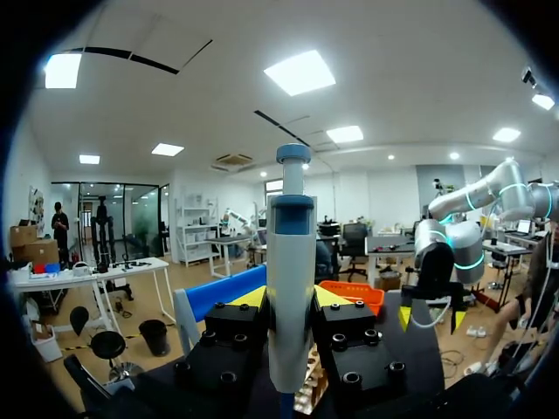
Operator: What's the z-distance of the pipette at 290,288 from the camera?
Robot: It's roughly 7.7 cm from the lens.
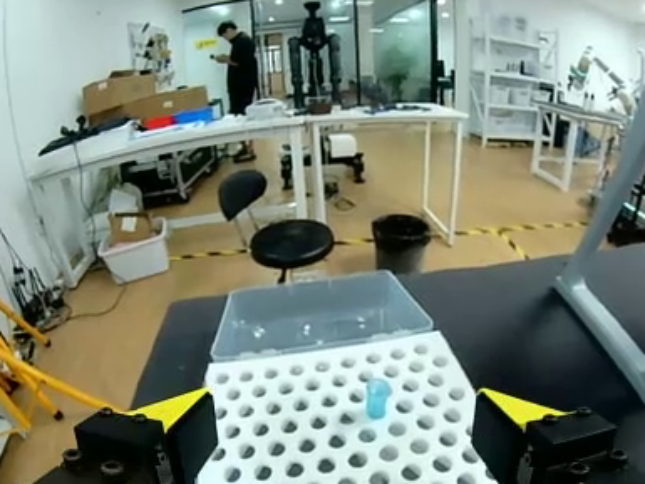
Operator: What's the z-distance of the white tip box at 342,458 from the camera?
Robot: It's roughly 12.3 cm from the lens.
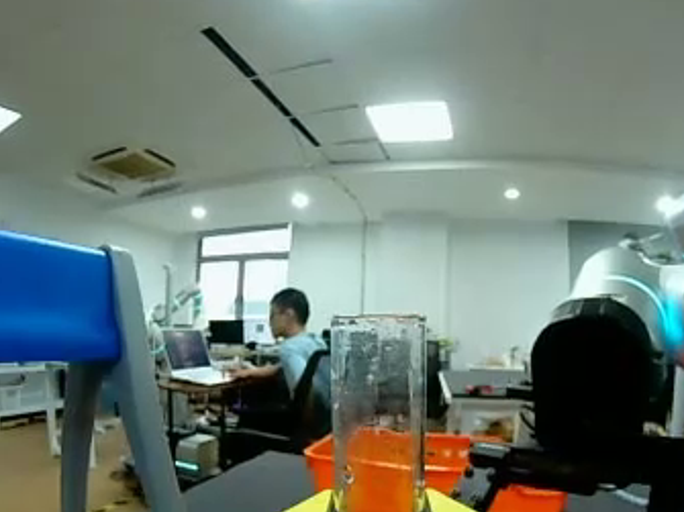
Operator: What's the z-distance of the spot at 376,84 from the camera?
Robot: It's roughly 280.9 cm from the lens.
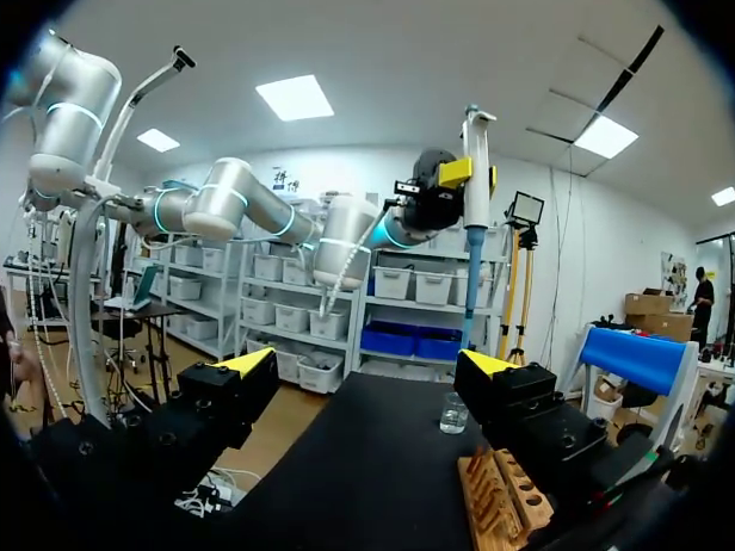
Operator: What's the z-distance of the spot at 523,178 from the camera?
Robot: It's roughly 227.8 cm from the lens.
